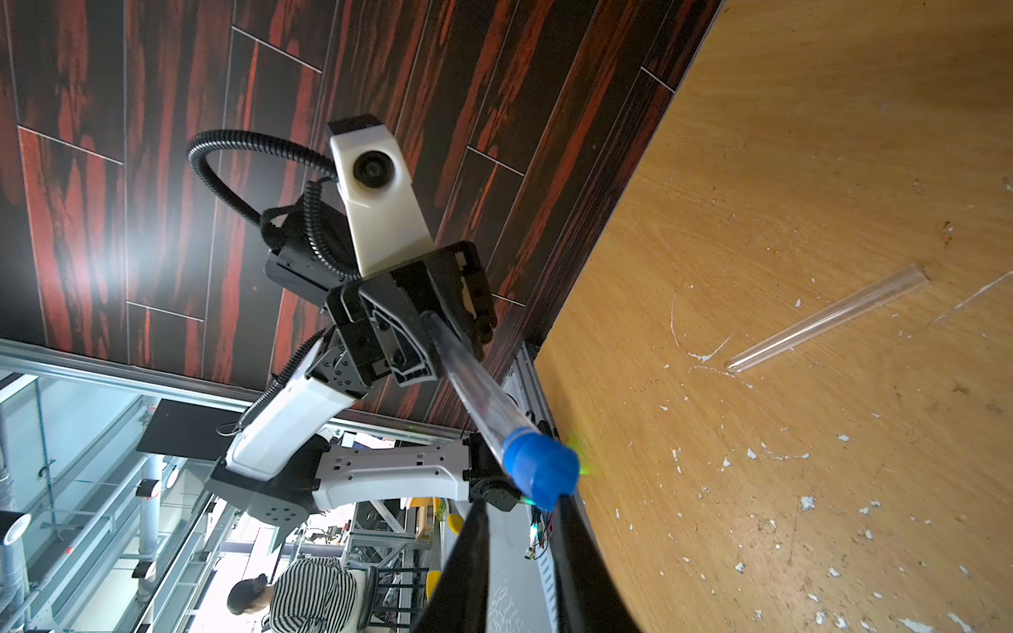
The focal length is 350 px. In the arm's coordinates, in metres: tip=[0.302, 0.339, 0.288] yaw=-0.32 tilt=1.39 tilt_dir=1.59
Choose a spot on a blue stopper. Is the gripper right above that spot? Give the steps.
Blue stopper: pixel (541, 471)
Going straight down, the gripper lands at: (964, 589)
Gap right in the picture ≈ 0.005 m (as if seen from straight overhead; perspective puts the point's pixel left of the landing spot)
Gap up in the picture ≈ 0.010 m
Picture right, in the arm's axes = (cos(yaw), sin(yaw)) = (cos(-0.32), sin(-0.32)) = (0.949, -0.315)
Picture up, in the arm's axes = (-sin(yaw), cos(yaw)) = (0.315, 0.949)
Move = gap right × picture right + gap up × picture up = 0.005 × (0.949, -0.315) + 0.010 × (0.315, 0.949) = (0.008, 0.008) m
Goal = tip + move = (0.302, 0.339) + (0.008, 0.008) = (0.310, 0.347) m
Length of the move = √(0.008² + 0.008²) = 0.011 m
Lined up (within 0.02 m)? 0.011 < 0.02, so yes
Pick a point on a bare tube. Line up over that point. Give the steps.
Bare tube: pixel (828, 320)
Going straight down, the gripper lands at: (964, 589)
Gap right in the picture ≈ 0.022 m (as if seen from straight overhead; perspective puts the point's pixel left of the landing spot)
Gap up in the picture ≈ 0.163 m
Picture right, in the arm's axes = (cos(yaw), sin(yaw)) = (cos(-0.32), sin(-0.32)) = (0.949, -0.315)
Picture up, in the arm's axes = (-sin(yaw), cos(yaw)) = (0.315, 0.949)
Move = gap right × picture right + gap up × picture up = 0.022 × (0.949, -0.315) + 0.163 × (0.315, 0.949) = (0.072, 0.148) m
Goal = tip + move = (0.302, 0.339) + (0.072, 0.148) = (0.374, 0.487) m
Length of the move = √(0.072² + 0.148²) = 0.165 m
Lined up before the move (within 0.02 m)? 0.165 ≥ 0.02, so no
